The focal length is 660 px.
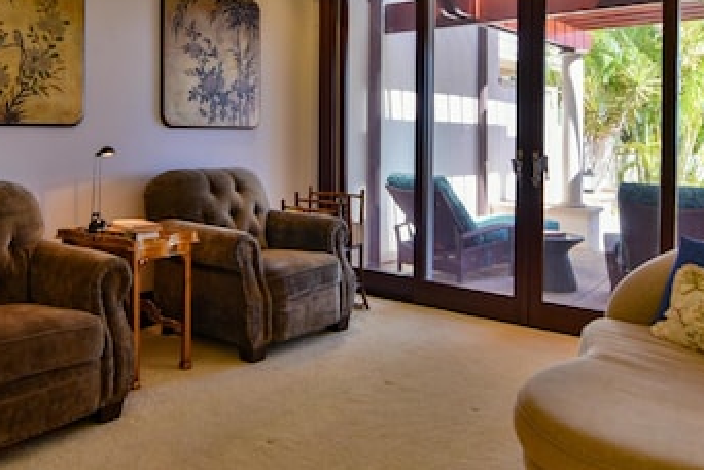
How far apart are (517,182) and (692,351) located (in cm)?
194

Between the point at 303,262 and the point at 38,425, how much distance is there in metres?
1.74

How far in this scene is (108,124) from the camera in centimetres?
361

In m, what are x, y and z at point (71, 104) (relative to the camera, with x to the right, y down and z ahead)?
(-1.52, -0.70, 3.35)

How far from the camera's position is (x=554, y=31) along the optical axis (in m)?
4.16

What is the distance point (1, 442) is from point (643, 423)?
1.98 meters

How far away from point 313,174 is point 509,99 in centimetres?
155

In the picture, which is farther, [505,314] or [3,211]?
[505,314]

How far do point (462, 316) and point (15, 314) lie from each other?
9.66 ft

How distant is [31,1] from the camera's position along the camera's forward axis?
121 inches

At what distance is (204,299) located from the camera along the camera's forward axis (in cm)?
361

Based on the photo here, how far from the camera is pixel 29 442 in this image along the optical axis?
248 centimetres

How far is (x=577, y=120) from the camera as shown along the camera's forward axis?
13.8 ft

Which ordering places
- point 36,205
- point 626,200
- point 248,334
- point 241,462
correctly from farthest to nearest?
point 626,200, point 248,334, point 36,205, point 241,462

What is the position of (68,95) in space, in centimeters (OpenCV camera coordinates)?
(-153, -74, 333)

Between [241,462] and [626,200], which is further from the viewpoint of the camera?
[626,200]

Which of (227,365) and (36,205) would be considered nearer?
(36,205)

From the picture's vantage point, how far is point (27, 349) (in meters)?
2.25

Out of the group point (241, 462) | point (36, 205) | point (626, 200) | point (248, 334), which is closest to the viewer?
point (241, 462)

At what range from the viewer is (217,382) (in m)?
3.19

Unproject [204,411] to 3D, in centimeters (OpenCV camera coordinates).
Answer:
(-64, 74, 285)

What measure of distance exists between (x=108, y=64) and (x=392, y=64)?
2.16 metres

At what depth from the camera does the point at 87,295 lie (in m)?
2.57
